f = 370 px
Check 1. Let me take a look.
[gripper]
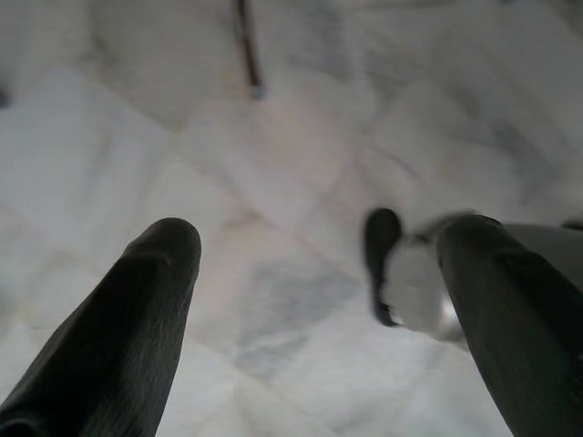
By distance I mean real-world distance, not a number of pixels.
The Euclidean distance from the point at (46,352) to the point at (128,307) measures 0.013m.
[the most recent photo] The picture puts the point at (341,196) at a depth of 0.605m.
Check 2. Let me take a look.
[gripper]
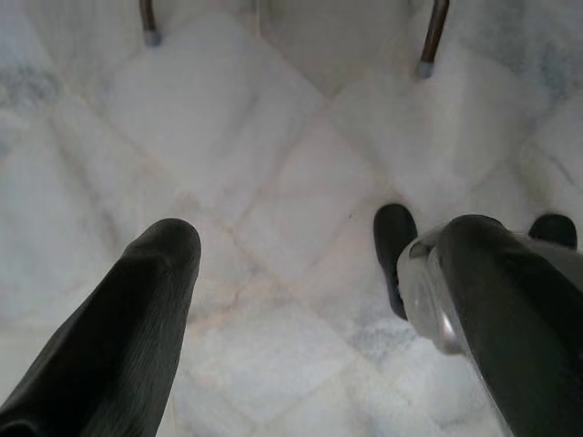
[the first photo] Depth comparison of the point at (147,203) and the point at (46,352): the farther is the point at (147,203).
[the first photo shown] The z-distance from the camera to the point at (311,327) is 0.611m.
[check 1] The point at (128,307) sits 0.063m from the camera.
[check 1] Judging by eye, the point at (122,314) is 0.062m from the camera.
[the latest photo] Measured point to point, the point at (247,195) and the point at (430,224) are 0.305m apart.
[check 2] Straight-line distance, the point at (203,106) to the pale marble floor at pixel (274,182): 0.176m.
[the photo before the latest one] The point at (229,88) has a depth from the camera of 0.616m.
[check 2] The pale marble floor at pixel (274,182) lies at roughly 0.614m from the camera.
